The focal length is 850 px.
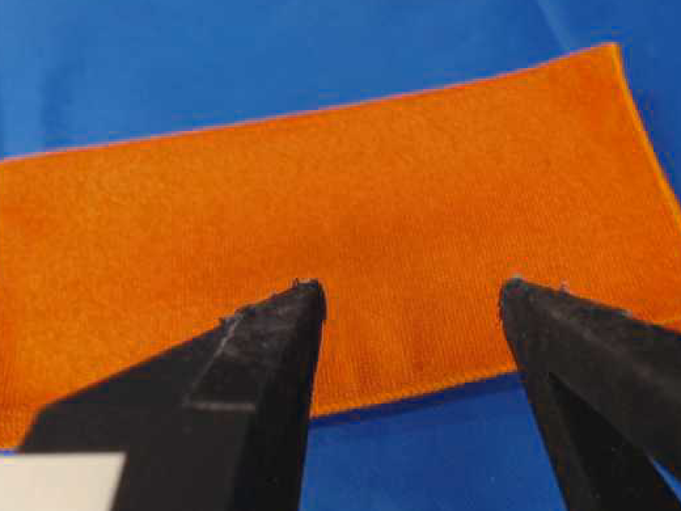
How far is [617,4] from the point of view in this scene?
0.438m

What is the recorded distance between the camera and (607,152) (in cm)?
37.2

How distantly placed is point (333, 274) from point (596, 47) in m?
0.168

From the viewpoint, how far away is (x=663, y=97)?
0.400 metres

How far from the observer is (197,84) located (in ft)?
1.384

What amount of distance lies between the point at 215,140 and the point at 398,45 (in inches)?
4.41

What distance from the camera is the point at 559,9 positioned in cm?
43.9

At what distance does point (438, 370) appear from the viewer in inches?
12.42

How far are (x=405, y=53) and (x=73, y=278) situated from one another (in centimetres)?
19.7

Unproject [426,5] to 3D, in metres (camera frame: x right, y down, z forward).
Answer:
(0.045, -0.130, 0.447)

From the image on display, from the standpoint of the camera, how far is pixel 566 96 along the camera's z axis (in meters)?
0.394

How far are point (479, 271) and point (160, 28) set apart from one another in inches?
8.80

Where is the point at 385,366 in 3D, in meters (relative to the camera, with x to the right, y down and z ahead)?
(0.017, 0.041, 0.316)

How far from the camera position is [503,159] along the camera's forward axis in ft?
1.223

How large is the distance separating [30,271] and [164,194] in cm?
6.4

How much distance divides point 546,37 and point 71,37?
24.5 centimetres

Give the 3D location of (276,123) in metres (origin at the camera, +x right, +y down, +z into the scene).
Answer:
(-0.029, -0.060, 0.388)

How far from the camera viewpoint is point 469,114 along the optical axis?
1.276 ft
